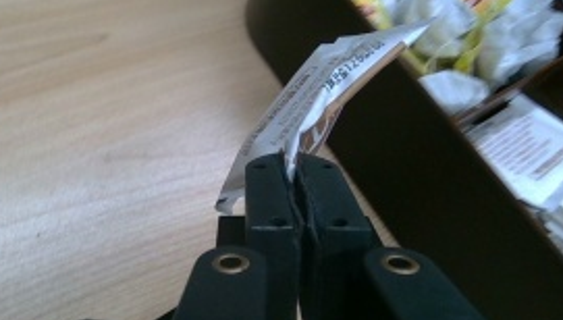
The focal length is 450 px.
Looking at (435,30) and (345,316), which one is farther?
(435,30)

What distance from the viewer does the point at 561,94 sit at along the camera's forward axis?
0.25m

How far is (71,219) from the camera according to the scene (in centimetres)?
15.7

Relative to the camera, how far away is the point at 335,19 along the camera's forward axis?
174mm

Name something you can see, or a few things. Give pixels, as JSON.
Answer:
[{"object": "small white-and-brown paper sachet", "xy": [323, 88]}]

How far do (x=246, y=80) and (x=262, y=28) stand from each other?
25 millimetres

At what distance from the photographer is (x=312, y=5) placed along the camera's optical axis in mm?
181

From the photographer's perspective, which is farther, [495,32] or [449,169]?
[495,32]

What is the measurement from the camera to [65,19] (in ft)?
0.63

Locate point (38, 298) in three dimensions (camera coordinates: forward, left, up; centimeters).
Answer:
(14.2, 8.1, -4.6)

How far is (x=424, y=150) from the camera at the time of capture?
0.17 meters

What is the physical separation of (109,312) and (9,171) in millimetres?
64

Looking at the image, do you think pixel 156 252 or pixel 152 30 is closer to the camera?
pixel 156 252

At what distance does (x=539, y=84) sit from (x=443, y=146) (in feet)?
0.41

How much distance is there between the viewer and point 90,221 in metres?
0.16

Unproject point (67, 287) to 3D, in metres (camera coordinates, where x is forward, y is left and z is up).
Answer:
(0.147, 0.073, -0.043)

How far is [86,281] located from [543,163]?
193 millimetres

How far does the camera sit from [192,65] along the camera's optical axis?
0.20 metres
